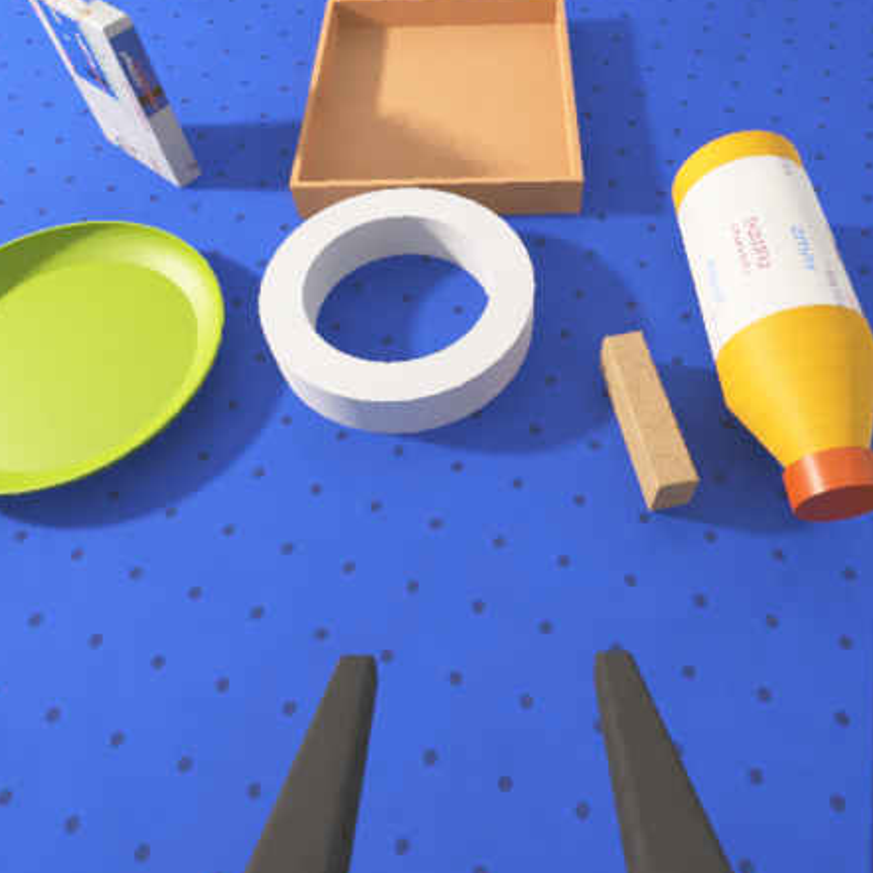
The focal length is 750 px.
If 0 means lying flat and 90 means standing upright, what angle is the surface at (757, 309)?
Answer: Approx. 40°
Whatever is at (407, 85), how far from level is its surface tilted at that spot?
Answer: Approx. 0°
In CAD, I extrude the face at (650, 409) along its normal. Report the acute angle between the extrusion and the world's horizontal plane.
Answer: Approx. 90°
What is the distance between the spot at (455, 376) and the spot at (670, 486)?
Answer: Approx. 3 inches
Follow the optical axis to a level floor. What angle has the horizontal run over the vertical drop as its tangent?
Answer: Approx. 29°
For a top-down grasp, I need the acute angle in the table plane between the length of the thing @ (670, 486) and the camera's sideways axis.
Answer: Approx. 81°
